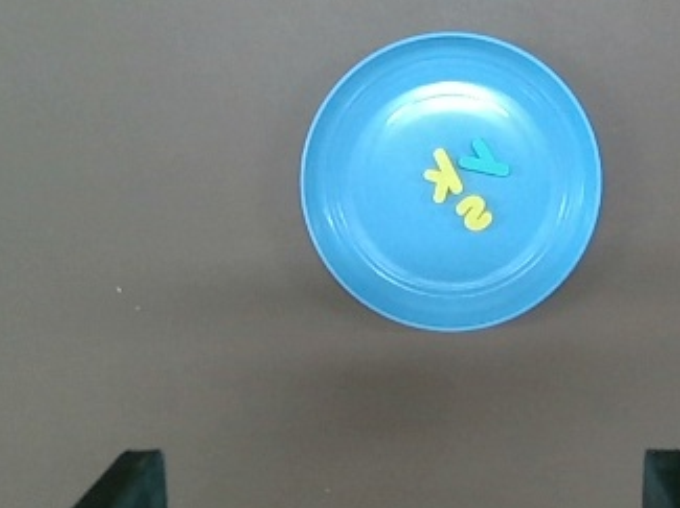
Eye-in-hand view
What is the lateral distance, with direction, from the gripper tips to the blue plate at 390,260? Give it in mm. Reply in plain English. To line the gripper up with the blue plate at 390,260, it needs to move 37 mm to the left.
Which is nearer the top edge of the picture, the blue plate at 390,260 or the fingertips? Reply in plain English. The blue plate at 390,260 is closer to the top edge than the fingertips.
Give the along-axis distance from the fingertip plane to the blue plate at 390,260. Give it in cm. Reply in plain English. Ignoring sideways offset, the blue plate at 390,260 is ahead of the fingertips along the approach axis by 38 cm.
